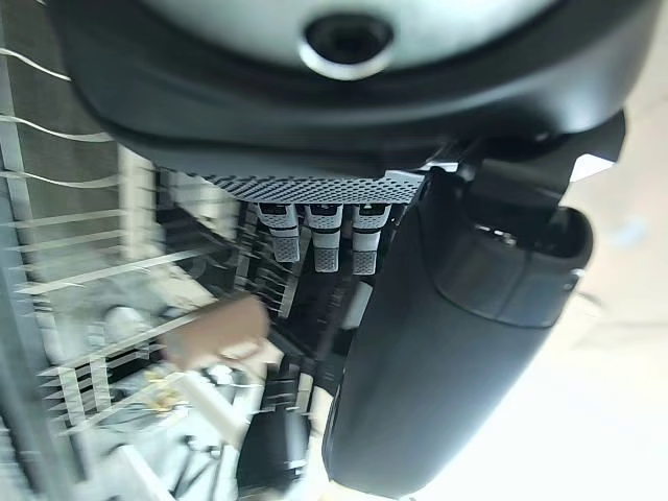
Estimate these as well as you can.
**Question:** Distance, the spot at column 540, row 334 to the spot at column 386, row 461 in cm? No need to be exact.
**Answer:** 6

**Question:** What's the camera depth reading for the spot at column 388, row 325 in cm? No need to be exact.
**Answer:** 8

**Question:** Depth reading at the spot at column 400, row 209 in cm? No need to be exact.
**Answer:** 21

